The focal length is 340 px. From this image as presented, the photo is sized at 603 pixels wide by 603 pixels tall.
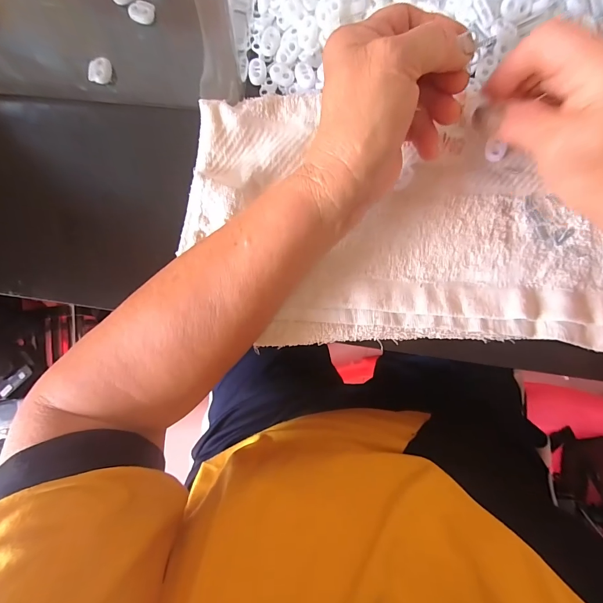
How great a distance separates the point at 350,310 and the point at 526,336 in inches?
5.12

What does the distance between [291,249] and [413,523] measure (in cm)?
17.4

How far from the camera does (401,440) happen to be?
10.93 inches

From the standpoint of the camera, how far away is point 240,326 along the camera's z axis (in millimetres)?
209

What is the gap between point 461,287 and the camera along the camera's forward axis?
0.828ft

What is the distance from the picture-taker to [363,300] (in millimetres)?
250

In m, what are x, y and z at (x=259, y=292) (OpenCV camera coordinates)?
(-0.025, -0.005, 0.204)

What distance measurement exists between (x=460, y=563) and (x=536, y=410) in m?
0.66

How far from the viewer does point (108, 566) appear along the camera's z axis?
0.16 m

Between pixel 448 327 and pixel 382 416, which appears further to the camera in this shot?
pixel 382 416

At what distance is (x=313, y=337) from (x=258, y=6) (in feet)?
0.95

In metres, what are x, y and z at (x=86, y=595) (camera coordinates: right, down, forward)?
(-0.094, 0.128, 0.147)

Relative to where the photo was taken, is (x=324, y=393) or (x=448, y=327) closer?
(x=448, y=327)

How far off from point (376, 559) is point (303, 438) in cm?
11.3

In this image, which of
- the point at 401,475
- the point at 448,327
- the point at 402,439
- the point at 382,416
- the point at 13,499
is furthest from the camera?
the point at 382,416

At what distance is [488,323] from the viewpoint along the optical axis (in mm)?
247

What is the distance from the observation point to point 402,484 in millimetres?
217

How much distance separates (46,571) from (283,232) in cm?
19.1

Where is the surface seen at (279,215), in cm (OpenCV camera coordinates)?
(-1.2, -4.8, 19.0)

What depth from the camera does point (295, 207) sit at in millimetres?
188

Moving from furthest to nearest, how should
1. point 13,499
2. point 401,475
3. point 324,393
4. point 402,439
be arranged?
point 324,393 > point 402,439 > point 401,475 > point 13,499

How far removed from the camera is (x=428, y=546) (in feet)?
0.60

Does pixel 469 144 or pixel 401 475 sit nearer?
pixel 401 475
